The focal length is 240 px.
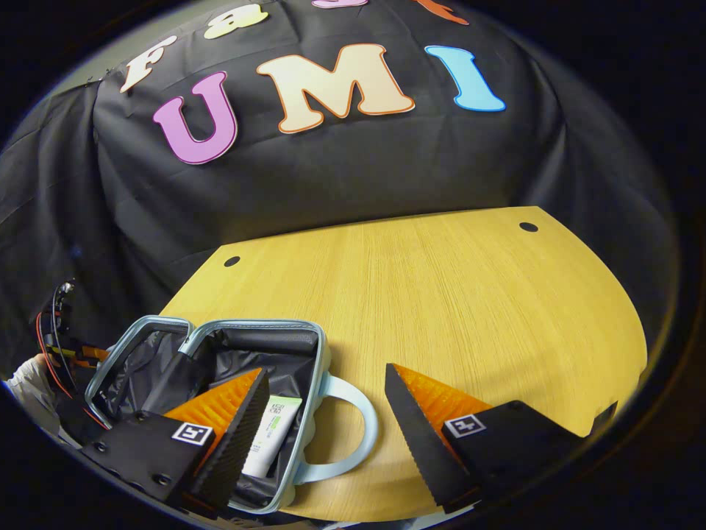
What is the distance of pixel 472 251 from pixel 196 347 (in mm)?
599

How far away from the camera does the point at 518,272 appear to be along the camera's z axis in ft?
1.364

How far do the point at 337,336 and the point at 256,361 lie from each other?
0.138 m

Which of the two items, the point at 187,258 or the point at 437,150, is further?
the point at 187,258

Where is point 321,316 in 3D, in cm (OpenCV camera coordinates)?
(-5.4, 10.3, 40.6)

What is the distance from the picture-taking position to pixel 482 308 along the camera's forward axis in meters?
0.361

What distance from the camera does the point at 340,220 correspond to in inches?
26.75

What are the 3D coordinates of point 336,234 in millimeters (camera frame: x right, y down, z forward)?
(-46, -98, 661)

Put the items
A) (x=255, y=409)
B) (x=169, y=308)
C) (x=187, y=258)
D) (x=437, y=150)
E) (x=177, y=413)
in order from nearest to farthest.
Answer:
(x=177, y=413)
(x=255, y=409)
(x=169, y=308)
(x=437, y=150)
(x=187, y=258)

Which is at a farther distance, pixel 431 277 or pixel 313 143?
pixel 313 143

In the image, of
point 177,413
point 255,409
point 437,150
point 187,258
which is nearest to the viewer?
point 177,413

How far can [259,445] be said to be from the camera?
167mm

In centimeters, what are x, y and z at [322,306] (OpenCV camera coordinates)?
(-5.6, 8.8, 42.9)

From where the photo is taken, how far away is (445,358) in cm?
29.8

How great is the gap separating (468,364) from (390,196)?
52.3 cm

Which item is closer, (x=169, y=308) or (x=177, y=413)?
(x=177, y=413)

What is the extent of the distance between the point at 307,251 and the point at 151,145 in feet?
2.200

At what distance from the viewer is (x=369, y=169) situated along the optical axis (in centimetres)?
59.0

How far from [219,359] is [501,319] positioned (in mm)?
484

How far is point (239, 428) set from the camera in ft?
0.234

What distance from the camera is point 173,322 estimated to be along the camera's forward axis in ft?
1.080

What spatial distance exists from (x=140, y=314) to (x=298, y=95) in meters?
0.992

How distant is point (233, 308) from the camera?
455 millimetres
